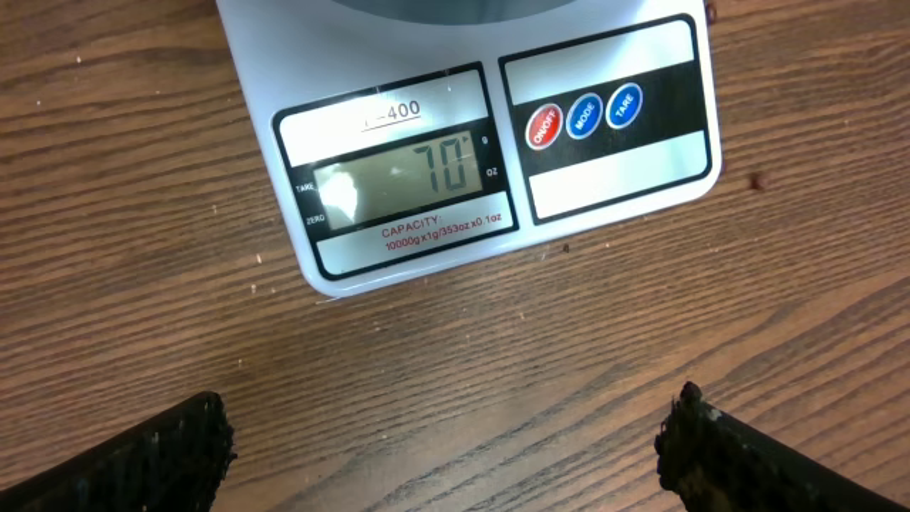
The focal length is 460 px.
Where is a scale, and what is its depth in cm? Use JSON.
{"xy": [478, 127], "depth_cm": 15.0}
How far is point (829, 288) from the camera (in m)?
0.188
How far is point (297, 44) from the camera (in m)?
0.139
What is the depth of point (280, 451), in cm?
16.9
